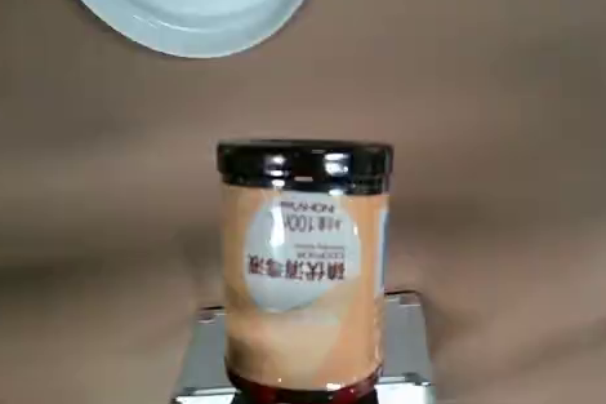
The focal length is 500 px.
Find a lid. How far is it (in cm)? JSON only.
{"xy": [316, 159], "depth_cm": 10.5}
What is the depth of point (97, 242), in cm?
50.5
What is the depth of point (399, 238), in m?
0.495
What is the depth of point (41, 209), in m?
0.479
